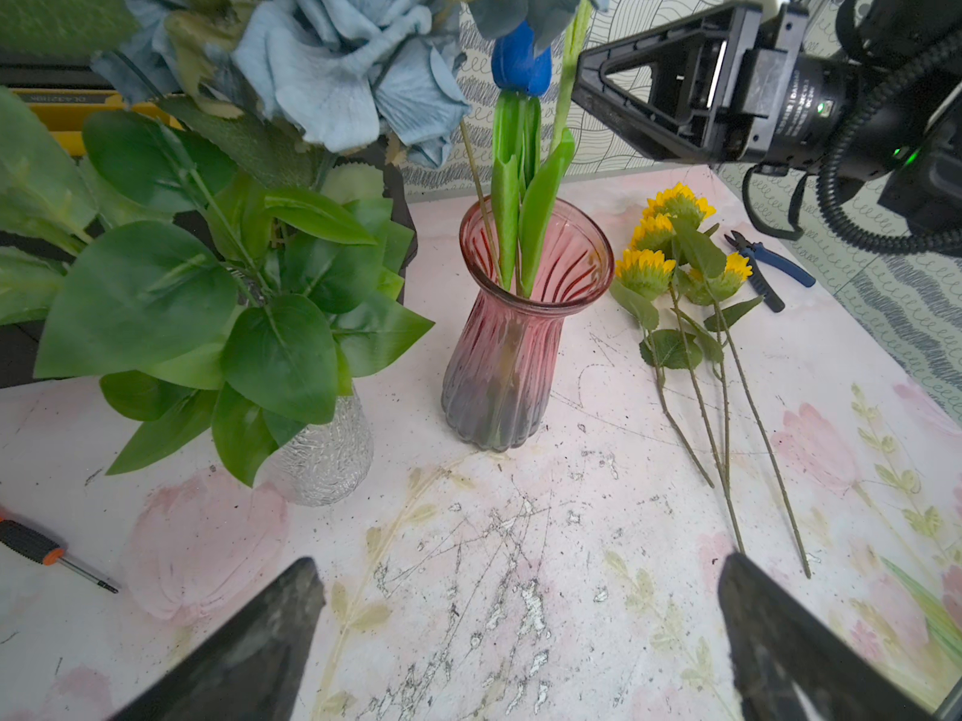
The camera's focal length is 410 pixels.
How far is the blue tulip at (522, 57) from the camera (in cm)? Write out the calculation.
Real size: about 3.0 cm
Edges: (493, 51), (551, 63)
Size in the image = sqrt((551 - 493)^2 + (63 - 51)^2) = 59 px
Distance from the camera = focal length * real size / size in the image = 410 * 3.0 / 59 = 20.8 cm
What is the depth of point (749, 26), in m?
0.20
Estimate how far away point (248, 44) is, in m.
0.14
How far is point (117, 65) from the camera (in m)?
0.15
